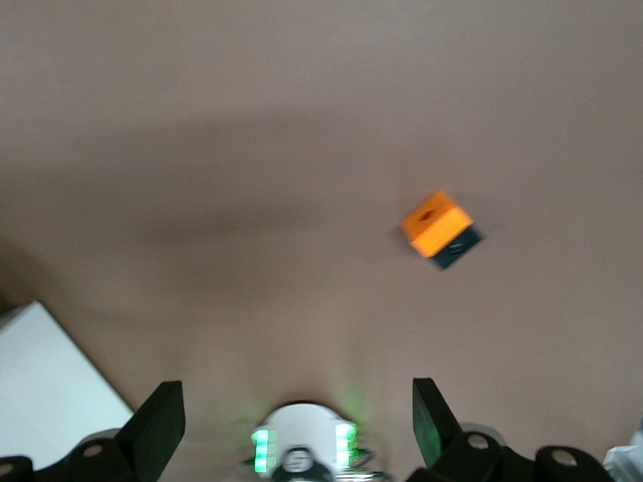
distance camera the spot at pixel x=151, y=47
Around 47.7 cm.
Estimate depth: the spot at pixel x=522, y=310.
That's 65.6 cm.
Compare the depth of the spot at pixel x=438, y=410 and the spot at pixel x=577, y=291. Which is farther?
That would be the spot at pixel x=577, y=291.
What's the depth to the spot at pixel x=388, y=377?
Somewhere near 71.2 cm.
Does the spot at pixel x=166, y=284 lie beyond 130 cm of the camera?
No.
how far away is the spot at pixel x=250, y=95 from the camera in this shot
50.3 cm, roughly.
